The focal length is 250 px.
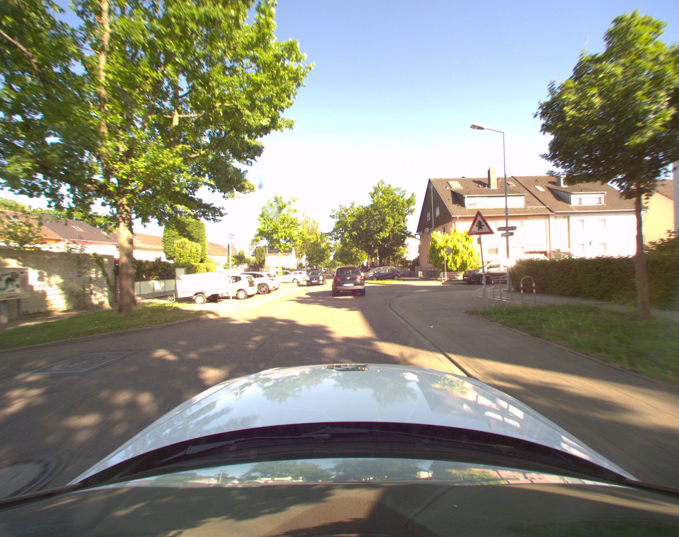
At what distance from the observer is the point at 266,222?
89.2 feet

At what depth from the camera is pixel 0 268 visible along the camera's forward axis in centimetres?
839

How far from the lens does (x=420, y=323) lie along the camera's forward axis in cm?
679

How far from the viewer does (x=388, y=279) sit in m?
29.1

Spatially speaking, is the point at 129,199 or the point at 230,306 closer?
the point at 129,199

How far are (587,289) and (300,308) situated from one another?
10.6m

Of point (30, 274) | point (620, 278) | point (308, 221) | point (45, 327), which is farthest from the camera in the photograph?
point (308, 221)

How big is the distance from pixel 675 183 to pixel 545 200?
22395 mm

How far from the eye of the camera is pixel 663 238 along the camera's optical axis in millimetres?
8310

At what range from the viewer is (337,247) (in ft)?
250

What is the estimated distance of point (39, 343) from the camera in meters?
5.85

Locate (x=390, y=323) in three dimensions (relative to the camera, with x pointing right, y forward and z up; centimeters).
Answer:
(129, 709, -156)

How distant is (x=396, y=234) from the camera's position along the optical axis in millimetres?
39495

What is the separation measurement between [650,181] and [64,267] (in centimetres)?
1876

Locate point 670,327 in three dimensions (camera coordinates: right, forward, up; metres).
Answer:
(6.09, 4.75, -1.11)

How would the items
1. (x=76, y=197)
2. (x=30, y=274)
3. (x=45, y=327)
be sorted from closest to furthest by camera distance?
(x=45, y=327), (x=30, y=274), (x=76, y=197)

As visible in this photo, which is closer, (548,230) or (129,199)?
(129,199)

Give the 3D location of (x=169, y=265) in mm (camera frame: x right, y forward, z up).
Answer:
(-11273, 16378, 78)

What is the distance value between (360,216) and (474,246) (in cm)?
1490

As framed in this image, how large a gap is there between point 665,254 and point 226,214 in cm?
1720

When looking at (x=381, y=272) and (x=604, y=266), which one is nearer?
(x=604, y=266)

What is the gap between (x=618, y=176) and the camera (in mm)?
5391

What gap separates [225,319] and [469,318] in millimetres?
7550
